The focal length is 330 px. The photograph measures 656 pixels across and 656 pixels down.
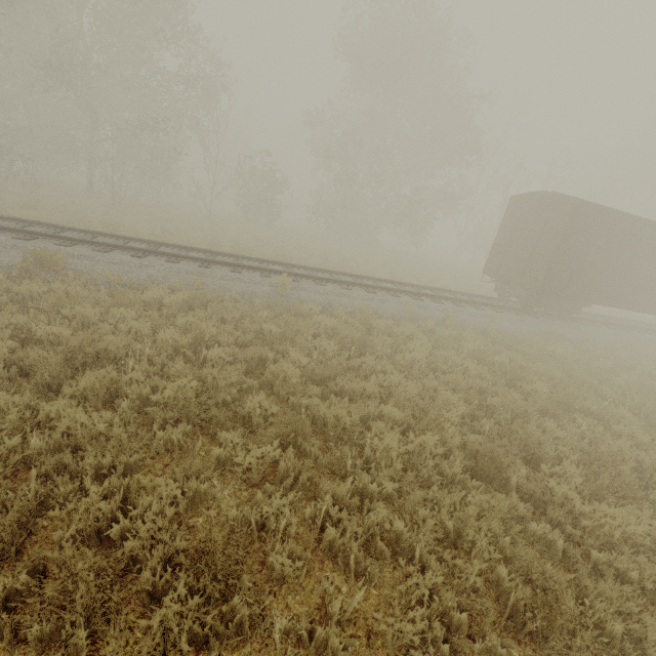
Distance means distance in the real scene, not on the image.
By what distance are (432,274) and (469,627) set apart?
2102 centimetres

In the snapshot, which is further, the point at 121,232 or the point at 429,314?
the point at 121,232

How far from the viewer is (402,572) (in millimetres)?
3559

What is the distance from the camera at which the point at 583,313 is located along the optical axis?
1784 centimetres

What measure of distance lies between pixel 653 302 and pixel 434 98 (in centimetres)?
2084

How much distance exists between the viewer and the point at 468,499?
416cm

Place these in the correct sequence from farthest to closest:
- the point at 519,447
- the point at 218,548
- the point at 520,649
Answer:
the point at 519,447 > the point at 520,649 > the point at 218,548

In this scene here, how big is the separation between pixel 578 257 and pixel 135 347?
15.6 metres

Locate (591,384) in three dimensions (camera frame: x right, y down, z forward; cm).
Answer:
(728, 157, 905)

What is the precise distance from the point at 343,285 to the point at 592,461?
867 centimetres

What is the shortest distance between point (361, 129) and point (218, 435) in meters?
30.4

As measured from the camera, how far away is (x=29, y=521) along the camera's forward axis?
10.0ft

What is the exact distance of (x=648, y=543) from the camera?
13.9ft

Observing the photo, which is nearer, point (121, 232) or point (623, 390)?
point (623, 390)

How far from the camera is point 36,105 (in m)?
21.0

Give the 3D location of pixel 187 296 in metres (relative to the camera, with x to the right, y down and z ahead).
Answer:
(-3.74, -0.83, 8.71)

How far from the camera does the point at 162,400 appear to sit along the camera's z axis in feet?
15.4

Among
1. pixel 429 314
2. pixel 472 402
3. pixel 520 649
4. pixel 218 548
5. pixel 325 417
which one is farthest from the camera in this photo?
pixel 429 314

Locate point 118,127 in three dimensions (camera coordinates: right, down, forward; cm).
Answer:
(-1223, -1169, 1914)

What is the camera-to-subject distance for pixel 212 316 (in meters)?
8.31

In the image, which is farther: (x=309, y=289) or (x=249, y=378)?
(x=309, y=289)

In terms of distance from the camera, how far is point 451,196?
28.6 meters

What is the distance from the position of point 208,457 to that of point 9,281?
741 cm
